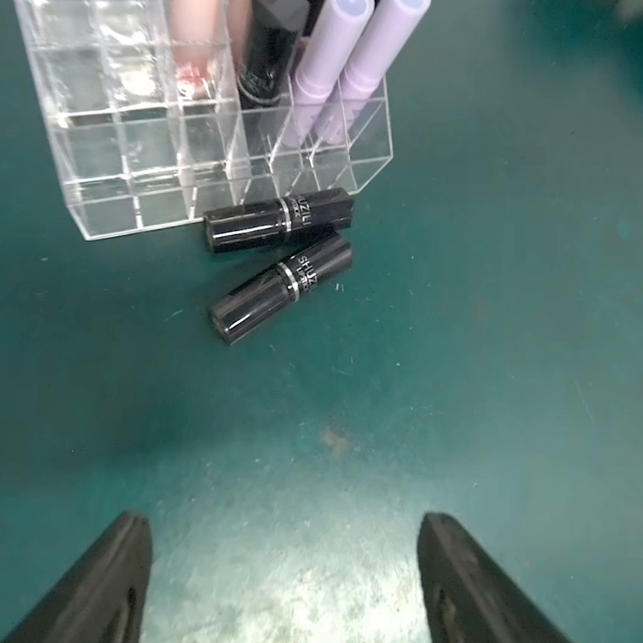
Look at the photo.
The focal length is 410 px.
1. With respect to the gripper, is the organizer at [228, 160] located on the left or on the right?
left
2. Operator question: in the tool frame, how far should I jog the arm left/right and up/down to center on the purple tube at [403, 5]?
right: 1.7 in / up: 4.4 in
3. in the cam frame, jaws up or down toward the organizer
up
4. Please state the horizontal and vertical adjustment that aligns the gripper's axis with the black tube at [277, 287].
left: 0.1 in / up: 0.4 in
